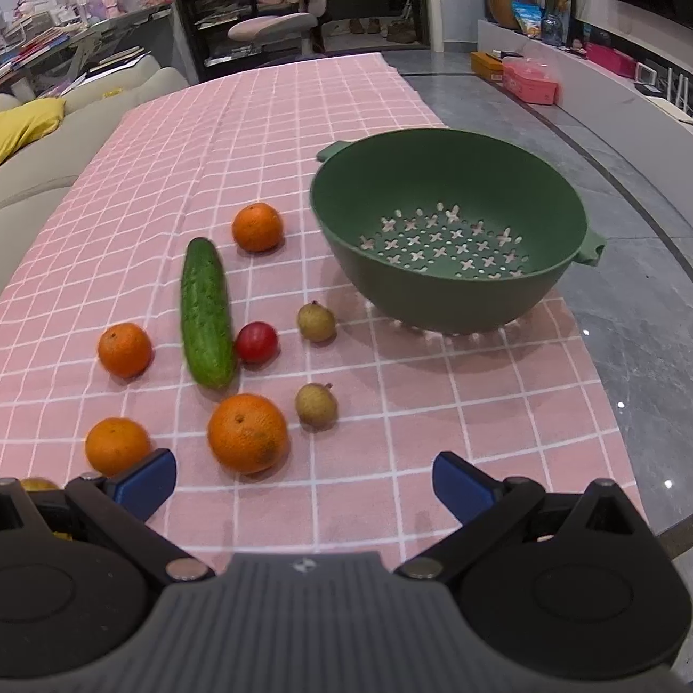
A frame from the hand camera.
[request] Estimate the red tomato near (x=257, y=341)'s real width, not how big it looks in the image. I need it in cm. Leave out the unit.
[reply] 3.1
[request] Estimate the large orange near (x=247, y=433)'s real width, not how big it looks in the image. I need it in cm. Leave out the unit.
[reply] 4.6
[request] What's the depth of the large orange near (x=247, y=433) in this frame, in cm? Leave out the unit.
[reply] 21.6
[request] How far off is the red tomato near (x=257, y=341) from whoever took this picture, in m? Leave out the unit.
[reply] 0.271
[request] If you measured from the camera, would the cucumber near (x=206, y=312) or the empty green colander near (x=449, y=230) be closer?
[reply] cucumber
